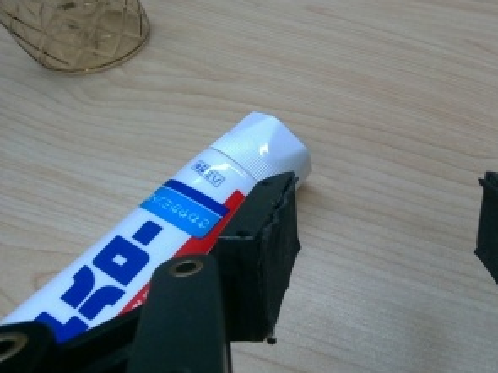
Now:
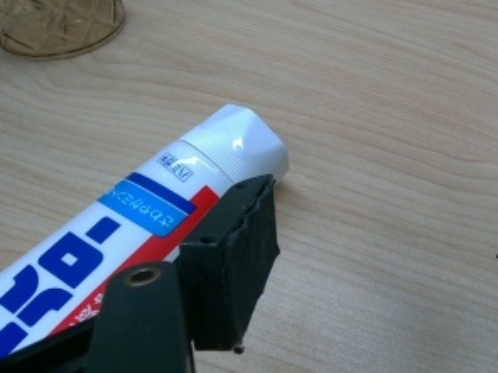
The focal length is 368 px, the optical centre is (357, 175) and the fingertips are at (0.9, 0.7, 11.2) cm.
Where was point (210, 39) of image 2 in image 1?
[230, 47]
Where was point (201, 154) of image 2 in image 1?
[231, 160]
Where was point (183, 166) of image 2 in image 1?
[215, 172]
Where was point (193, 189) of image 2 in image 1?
[225, 194]
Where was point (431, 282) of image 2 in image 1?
[448, 275]
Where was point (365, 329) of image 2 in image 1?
[388, 320]
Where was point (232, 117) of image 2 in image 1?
[257, 124]
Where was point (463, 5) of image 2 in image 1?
[474, 2]
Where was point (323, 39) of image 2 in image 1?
[337, 43]
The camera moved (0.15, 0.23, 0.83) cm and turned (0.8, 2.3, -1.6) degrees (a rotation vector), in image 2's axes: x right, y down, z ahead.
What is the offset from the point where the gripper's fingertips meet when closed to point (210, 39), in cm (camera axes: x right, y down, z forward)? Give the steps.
Match in image 1: (230, 47)
Lens distortion: small
With the camera's turn undone = (230, 47) rotated by (-0.8, -2.3, 1.6) degrees = (218, 47)
Disparity in x = 218 − 210 = 8 px, too small to triangulate
Depth by eye ≈ 22.7 cm
Right of the camera = (x − centre x) × depth ÷ focal length = (210 − 357) × 22.7 ÷ 368 = -9.1 cm
Down from the camera = (y − centre y) × depth ÷ focal length = (39 − 175) × 22.7 ÷ 368 = -8.4 cm
From the fingertips = (right, down, depth) − fingertips = (-9.1, -8.4, 22.7) − (0.9, 0.7, 11.2) = (-10.0, -9.1, 11.5) cm
If I closed now, would that point be between the fingertips? no
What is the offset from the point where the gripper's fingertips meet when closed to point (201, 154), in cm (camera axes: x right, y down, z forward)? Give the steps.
Match in image 1: (231, 160)
Lens distortion: small
With the camera's turn undone = (231, 160) rotated by (-0.8, -2.3, 1.6) degrees = (215, 161)
Disparity in x = 215 − 201 = 14 px
Pixels from centre = 215 − 357 = -142 px
Depth = (focal length × move right − pixels from centre × move ahead) ÷ disparity = (368 × 0.15 − (-142) × 0.83) ÷ 14 = (55.2 − (-117.86)) ÷ 14 = 173.06 ÷ 14 = 12.4 cm
Right of the camera = (x − centre x) × depth ÷ focal length = (201 − 357) × 12.4 ÷ 368 = -5.3 cm
Down from the camera = (y − centre y) × depth ÷ focal length = (154 − 175) × 12.4 ÷ 368 = -0.7 cm
From the fingertips = (right, down, depth) − fingertips = (-5.3, -0.7, 12.4) − (0.9, 0.7, 11.2) = (-6.2, -1.4, 1.2) cm
If I closed now, would that point be between the fingertips? no
